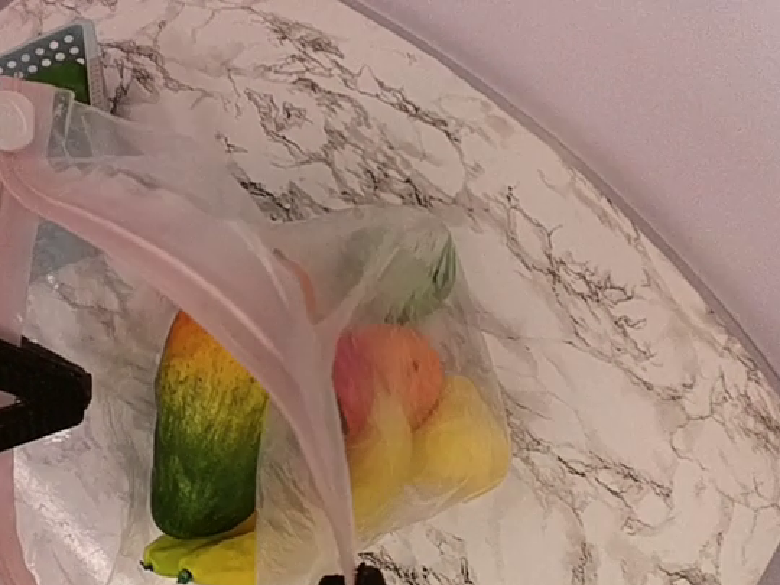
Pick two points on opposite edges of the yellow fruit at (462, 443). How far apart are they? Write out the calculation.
Physical size ≈ 8.9 cm
Edges: (462, 377), (462, 499)
Size in pixels = 499 - 377 = 122 px
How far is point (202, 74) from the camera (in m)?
0.421
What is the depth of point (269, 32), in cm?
43.6
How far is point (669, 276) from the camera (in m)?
0.396
